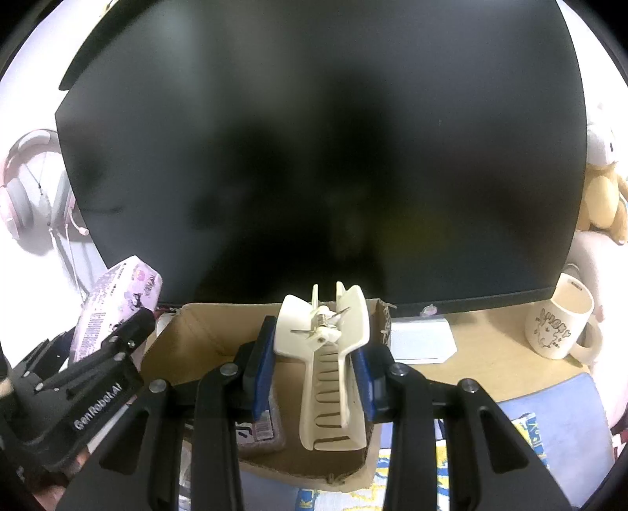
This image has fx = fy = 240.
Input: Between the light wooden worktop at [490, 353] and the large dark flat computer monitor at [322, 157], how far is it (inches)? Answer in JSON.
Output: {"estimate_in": 12.3}
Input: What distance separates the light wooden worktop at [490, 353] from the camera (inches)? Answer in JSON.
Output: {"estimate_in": 9.5}
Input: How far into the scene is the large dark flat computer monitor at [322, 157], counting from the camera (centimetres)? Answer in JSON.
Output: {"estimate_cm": 15.7}
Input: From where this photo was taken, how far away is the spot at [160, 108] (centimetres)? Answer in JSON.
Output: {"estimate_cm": 14.5}
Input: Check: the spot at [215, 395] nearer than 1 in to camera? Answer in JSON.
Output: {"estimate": false}
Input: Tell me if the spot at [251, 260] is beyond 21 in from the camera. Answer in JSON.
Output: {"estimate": false}
